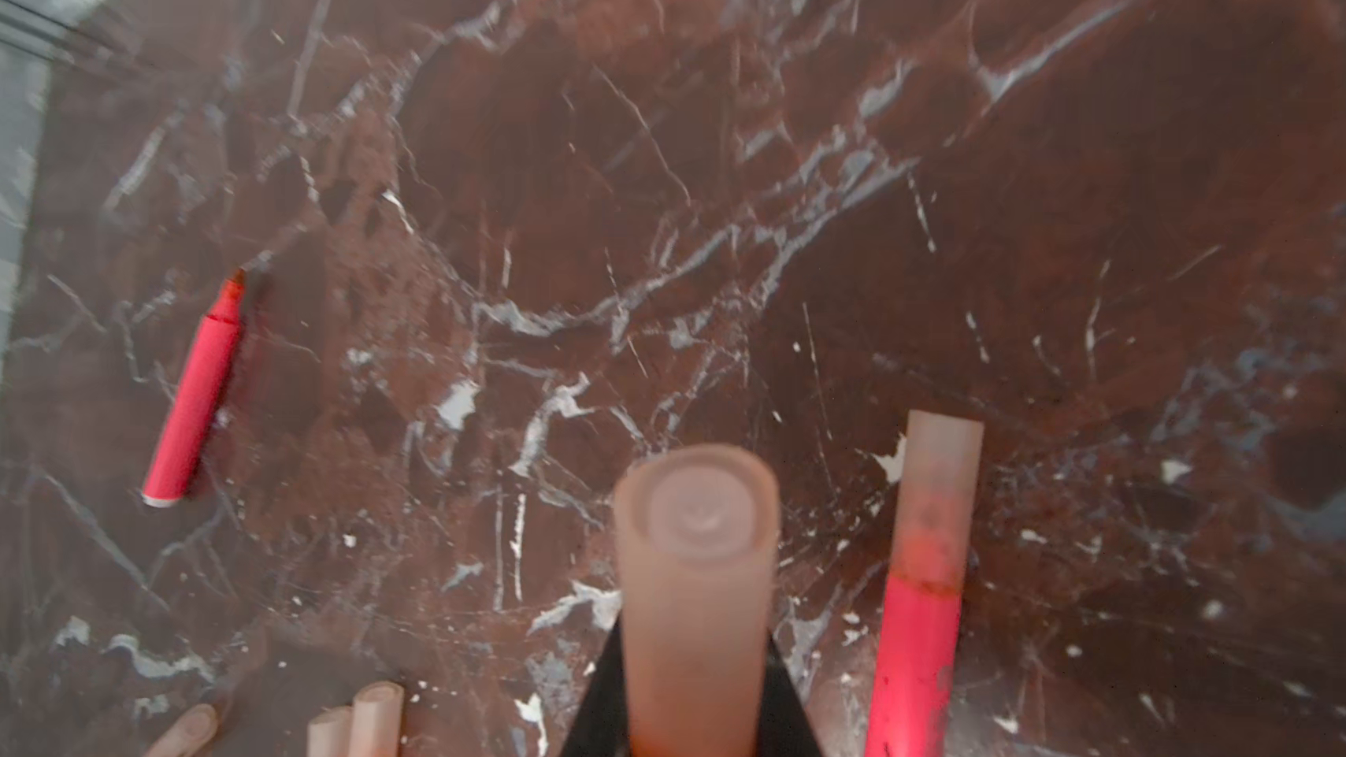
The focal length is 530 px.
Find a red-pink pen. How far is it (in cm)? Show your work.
Pixel: (206, 366)
Opposite edges: (159, 506), (239, 270)
Span in pixels = sqrt((239 - 159)^2 + (506 - 270)^2) = 249 px
Real span ≈ 12.2 cm
Distance = focal length * real span / span in pixels = 530 * 12.2 / 249 = 26.0 cm
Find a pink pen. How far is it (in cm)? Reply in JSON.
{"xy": [936, 498], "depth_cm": 11.8}
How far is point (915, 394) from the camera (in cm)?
13.3
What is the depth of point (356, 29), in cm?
27.2
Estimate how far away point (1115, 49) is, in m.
0.124
